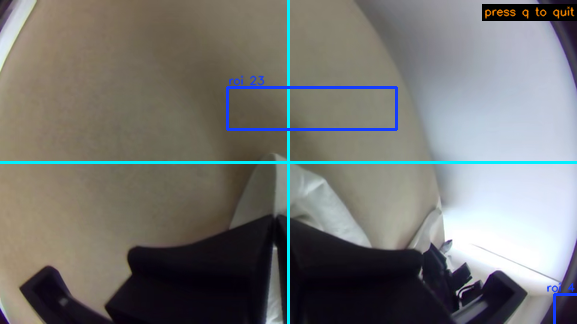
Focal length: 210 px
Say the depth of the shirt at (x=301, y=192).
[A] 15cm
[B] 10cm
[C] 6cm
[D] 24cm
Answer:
[A]
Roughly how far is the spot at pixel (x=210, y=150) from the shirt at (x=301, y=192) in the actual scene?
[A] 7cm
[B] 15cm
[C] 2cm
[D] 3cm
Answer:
[A]
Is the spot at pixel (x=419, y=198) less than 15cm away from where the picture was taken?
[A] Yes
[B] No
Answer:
[B]
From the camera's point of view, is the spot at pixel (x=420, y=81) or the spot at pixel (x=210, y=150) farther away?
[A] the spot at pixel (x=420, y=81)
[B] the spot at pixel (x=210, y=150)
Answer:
[A]
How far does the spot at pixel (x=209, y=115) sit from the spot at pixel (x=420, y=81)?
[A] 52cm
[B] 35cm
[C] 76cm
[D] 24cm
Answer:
[B]
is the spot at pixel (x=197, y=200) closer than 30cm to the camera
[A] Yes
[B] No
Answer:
[A]
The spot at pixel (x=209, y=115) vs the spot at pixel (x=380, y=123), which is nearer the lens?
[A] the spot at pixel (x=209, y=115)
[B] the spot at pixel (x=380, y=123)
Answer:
[A]
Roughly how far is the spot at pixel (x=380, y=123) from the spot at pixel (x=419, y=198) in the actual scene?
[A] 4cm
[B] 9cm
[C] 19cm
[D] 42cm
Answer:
[C]
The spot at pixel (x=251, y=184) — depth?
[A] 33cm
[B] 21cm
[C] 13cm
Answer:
[C]
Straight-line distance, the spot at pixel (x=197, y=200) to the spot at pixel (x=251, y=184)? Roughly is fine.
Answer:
4cm
